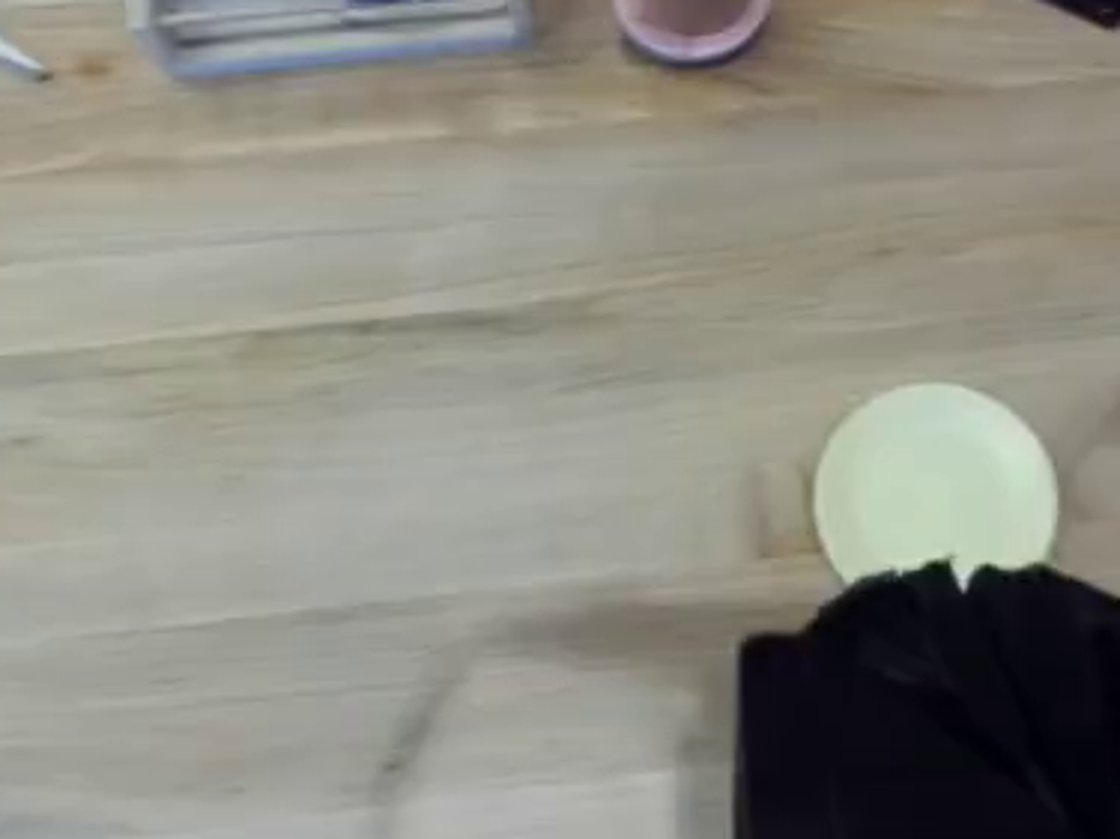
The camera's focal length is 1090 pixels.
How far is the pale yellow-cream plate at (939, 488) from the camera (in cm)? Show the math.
Actual span ≈ 11.4 cm
Opposite edges: (816, 483), (1055, 483)
Apparent span = 1055 − 816 = 239 px
Depth = focal length × actual span / apparent span = 1090 × 11.4 / 239 = 52.0 cm
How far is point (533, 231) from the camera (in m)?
0.539
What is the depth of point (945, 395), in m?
0.527
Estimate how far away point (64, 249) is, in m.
0.531
